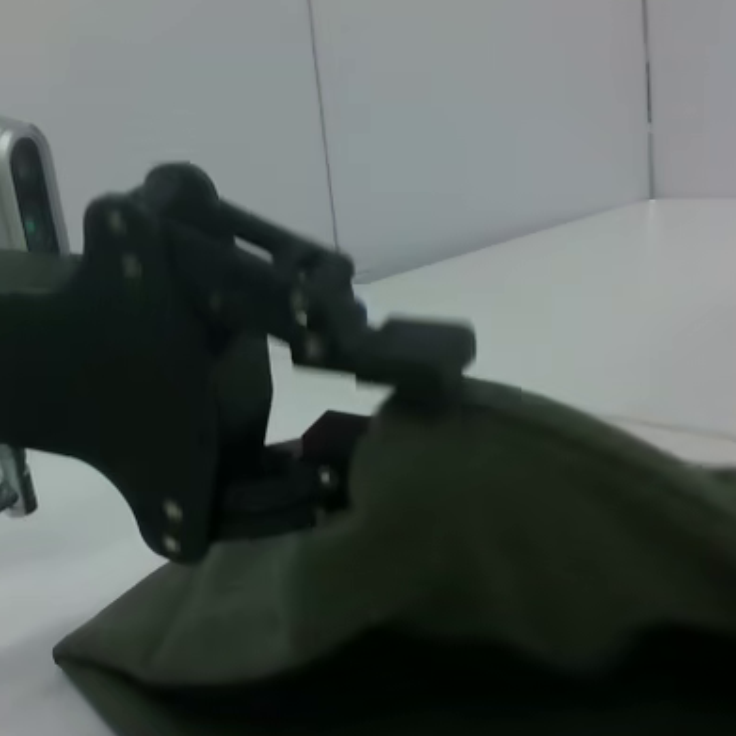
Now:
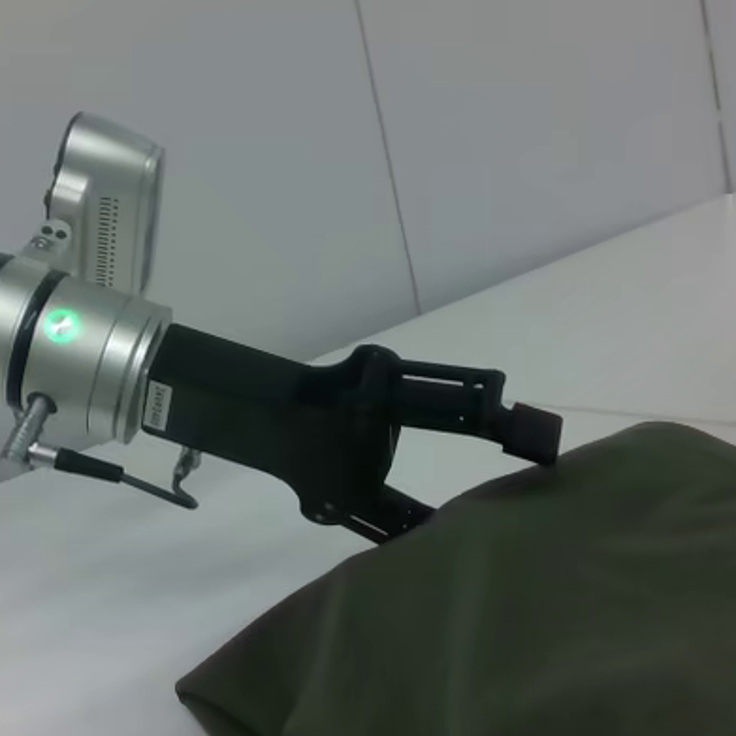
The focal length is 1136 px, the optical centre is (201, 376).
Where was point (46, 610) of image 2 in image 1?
out of view
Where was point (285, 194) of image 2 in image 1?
[218, 161]
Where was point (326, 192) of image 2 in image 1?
[260, 164]
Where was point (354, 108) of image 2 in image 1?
[295, 81]
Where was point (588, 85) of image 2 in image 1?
[526, 82]
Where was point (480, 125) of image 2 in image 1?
[418, 111]
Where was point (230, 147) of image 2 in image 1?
[167, 108]
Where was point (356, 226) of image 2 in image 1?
[287, 201]
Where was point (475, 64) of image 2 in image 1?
[418, 49]
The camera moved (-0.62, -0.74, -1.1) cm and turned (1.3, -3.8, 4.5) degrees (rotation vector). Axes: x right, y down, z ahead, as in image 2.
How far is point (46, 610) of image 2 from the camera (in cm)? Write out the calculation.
Same point in image 1: out of view, so can't triangulate
Estimated depth ≈ 57.4 cm
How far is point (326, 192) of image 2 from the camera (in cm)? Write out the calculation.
Same point in image 1: (260, 164)
Lens distortion: small
Corrected for the turn = (260, 164) rotated by (-1.3, 3.8, -4.5) degrees = (320, 183)
Shift in y = 183 − 192 = -9 px, too small to triangulate
Estimated depth ≈ 100.7 cm
